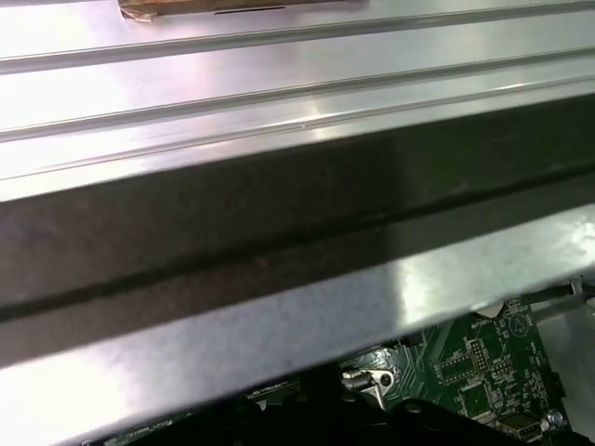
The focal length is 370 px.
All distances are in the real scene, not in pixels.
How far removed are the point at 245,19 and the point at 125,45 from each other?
0.238 feet

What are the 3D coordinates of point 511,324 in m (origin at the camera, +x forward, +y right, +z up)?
(0.203, 0.120, -0.054)

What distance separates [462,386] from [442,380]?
1.2 centimetres

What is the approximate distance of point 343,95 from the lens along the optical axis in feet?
0.743

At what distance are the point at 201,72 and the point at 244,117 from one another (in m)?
0.037

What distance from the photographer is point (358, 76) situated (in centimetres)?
23.1

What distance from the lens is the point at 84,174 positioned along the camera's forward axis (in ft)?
0.623

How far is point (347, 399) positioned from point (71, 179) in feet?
0.559

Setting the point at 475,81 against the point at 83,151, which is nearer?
the point at 83,151

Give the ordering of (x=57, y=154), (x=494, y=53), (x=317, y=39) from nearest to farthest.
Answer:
(x=57, y=154) < (x=317, y=39) < (x=494, y=53)

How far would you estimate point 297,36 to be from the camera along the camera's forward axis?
0.753 feet

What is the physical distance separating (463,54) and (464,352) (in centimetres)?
19.5

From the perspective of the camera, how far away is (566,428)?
7.76 inches

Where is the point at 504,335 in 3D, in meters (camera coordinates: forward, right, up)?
(0.201, 0.115, -0.059)

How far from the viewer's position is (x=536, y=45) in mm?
263

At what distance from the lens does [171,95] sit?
205mm

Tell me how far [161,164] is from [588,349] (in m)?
0.278

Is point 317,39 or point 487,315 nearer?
point 487,315

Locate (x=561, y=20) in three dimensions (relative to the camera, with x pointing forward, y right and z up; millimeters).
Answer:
(272, 198, 155)

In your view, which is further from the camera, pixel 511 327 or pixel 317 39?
pixel 317 39

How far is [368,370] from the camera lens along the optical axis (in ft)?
0.596

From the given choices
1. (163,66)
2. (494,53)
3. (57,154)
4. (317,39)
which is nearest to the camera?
(57,154)

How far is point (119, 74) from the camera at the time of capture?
0.660 ft
